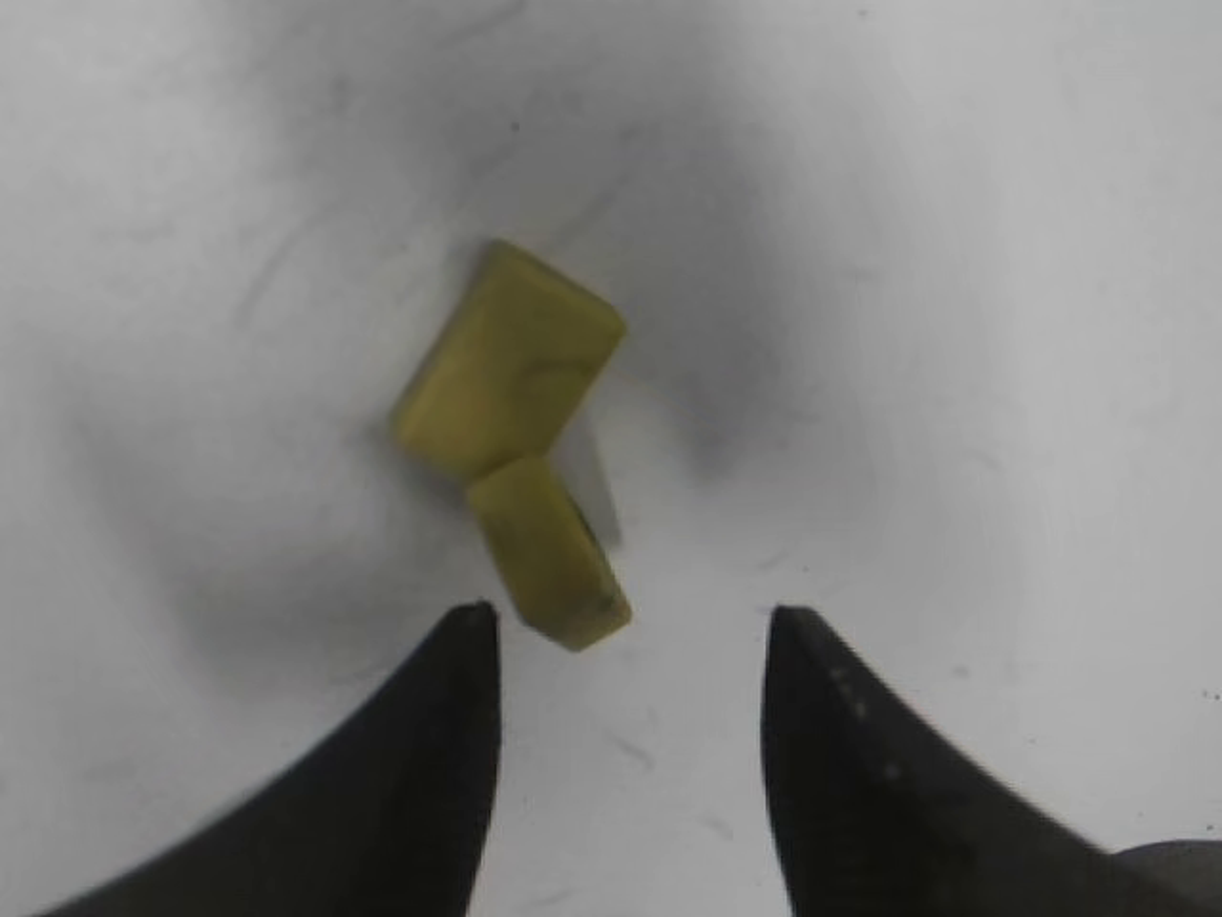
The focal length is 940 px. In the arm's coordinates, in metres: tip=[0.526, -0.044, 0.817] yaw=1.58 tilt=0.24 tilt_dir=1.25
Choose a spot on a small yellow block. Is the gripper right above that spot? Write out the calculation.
Small yellow block: pixel (548, 558)
Where the gripper would land: (604, 617)
Error right in the picture ~ -0.008 m
Error up in the picture ~ 0.011 m
Picture right, in the arm's axes = (cos(yaw), sin(yaw)) = (cos(1.58), sin(1.58)) = (-0.009, 1.000)
Picture up, in the arm's axes = (-sin(yaw), cos(yaw)) = (-1.000, -0.009)
Move = error right * picture right + error up * picture up = -0.008 * (-0.009, 1.000) + 0.011 * (-1.000, -0.009) = (-0.011, -0.008) m
Target = tip + move = (0.526, -0.044) + (-0.011, -0.008) = (0.515, -0.052) m
Length of the move = sqrt((-0.011)**2 + (-0.008)**2) = 0.014 m
Lined up (within 0.02 m)? 0.014 < 0.02, so yes
